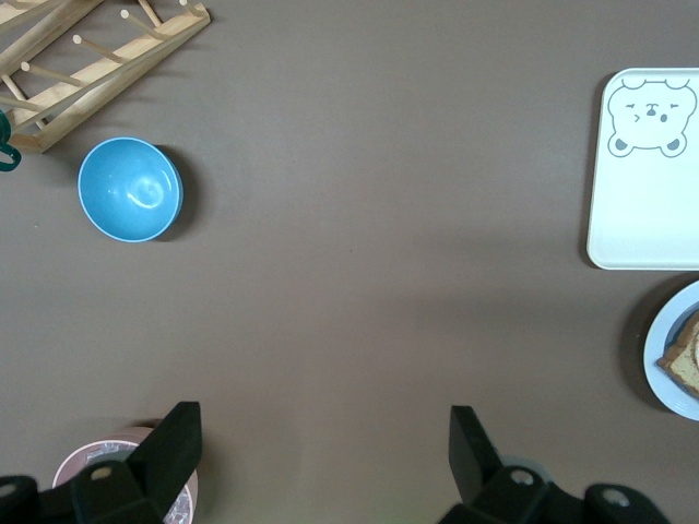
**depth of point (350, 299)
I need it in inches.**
Approx. 24.2 inches.

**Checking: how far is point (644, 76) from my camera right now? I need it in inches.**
Approx. 21.7 inches.

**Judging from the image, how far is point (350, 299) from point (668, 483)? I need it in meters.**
Approx. 0.571 meters.

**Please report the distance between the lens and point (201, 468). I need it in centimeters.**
Approx. 66.6 centimeters.

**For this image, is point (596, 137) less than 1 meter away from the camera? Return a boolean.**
True

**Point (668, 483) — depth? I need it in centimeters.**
Approx. 65.1 centimeters.

